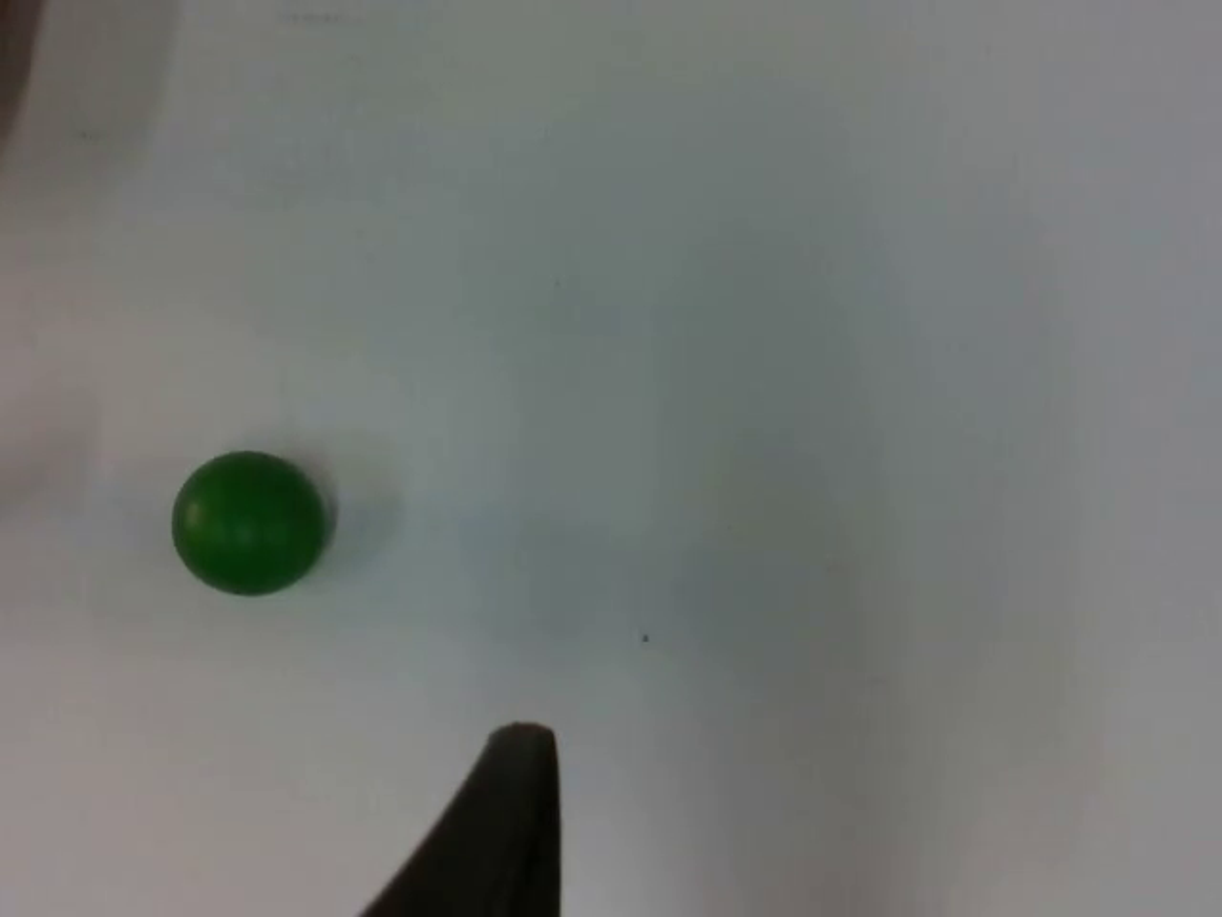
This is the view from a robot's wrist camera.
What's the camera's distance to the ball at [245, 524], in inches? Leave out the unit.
13.6
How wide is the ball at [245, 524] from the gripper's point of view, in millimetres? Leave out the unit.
44
